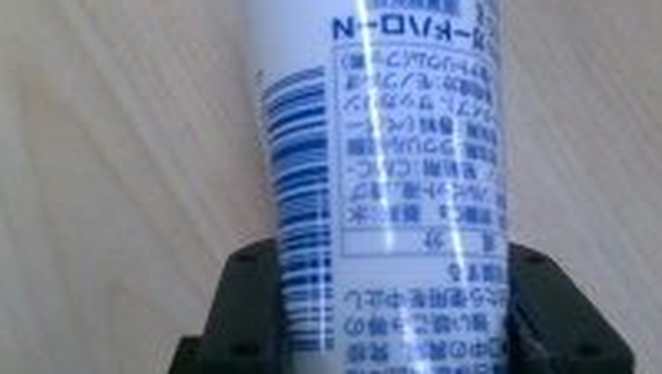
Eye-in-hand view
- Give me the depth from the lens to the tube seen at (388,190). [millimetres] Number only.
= 83
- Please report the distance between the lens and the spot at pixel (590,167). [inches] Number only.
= 4.8
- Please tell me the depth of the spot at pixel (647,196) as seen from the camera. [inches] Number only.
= 4.7
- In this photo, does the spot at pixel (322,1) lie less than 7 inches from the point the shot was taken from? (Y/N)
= Y
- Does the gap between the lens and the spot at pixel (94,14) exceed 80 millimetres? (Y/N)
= Y
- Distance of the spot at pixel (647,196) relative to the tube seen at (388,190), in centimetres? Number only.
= 5.9
